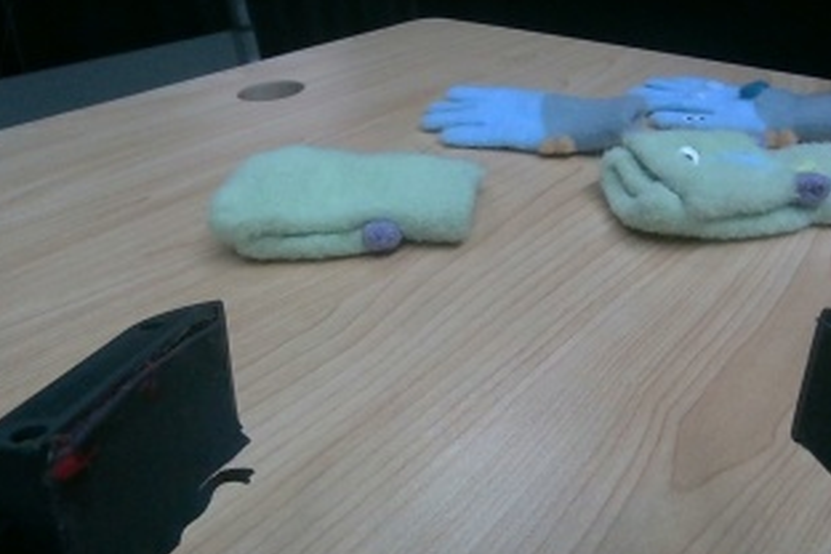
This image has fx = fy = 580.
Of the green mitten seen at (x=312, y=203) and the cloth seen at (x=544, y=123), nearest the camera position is the green mitten.
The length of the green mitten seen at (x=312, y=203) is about 106 mm.
